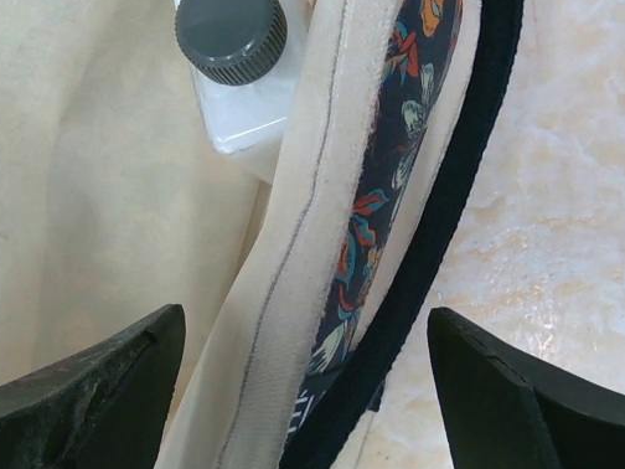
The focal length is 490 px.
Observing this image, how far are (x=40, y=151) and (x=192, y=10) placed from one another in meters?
0.16

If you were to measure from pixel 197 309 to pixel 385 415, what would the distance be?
14.1cm

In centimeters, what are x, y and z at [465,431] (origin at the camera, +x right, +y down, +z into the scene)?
(3.6, 4.6, 11.2)

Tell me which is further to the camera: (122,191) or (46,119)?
(122,191)

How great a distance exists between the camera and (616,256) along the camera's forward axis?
0.919 feet

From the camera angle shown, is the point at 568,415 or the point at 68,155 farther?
the point at 68,155

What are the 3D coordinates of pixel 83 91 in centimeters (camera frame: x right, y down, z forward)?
(-12.3, -7.7, 26.3)

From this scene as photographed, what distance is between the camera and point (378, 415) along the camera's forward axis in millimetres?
306

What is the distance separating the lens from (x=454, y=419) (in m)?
0.12

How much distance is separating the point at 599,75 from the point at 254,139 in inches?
9.29

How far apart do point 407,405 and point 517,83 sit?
0.699 ft

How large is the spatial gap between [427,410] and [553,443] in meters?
0.24

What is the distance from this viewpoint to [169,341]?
132mm

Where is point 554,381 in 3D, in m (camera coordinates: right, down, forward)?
(0.044, 0.027, 0.087)

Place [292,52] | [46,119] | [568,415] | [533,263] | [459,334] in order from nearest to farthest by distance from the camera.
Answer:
[568,415]
[459,334]
[292,52]
[46,119]
[533,263]

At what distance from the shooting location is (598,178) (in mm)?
286

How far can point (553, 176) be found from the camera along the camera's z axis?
0.29m

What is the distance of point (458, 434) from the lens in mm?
119

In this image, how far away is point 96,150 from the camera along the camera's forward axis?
0.28 m

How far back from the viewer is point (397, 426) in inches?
11.92

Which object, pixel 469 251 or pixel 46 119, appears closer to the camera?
pixel 46 119

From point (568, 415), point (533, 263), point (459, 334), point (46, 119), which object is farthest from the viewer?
point (533, 263)

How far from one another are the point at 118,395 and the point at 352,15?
0.09 metres
